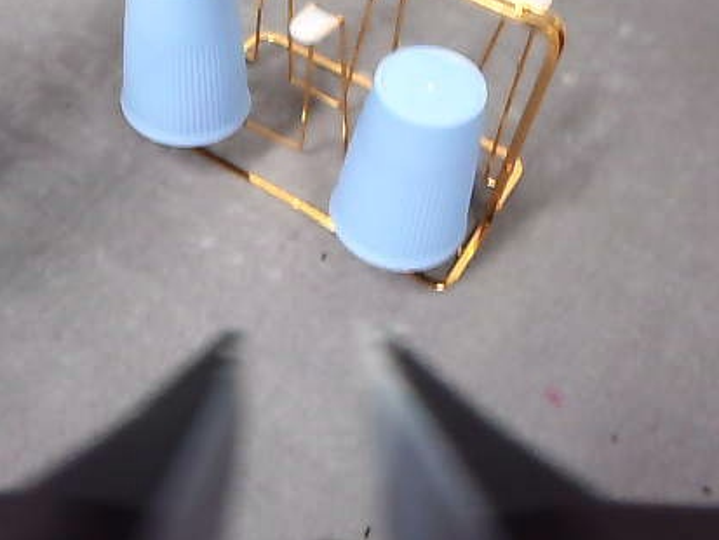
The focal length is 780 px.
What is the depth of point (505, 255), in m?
0.503
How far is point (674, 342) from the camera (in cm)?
47.4
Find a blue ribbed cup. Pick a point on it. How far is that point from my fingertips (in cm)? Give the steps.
Where the fingertips would meet: at (323, 384), depth ≈ 12.3 cm
Blue ribbed cup: at (185, 84), depth ≈ 43.0 cm
Forward = object depth − fingertip depth = 43.0 − 12.3 = 30.7 cm
Right of the fingertips ≈ -7.3 cm
Down from the fingertips ≈ -9.1 cm
Distance = √(forward² + right² + down²) = √(30.7² + (-7.3)² + (-9.1)²) = 32.8 cm
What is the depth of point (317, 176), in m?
0.530
